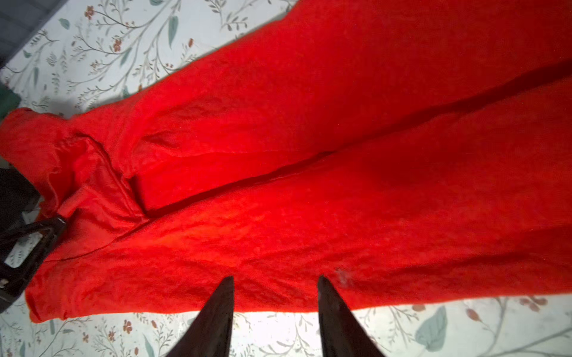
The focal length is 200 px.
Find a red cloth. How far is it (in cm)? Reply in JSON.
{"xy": [402, 106], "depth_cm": 13.6}
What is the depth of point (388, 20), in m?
0.134
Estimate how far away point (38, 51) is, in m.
0.315
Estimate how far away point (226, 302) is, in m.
0.081
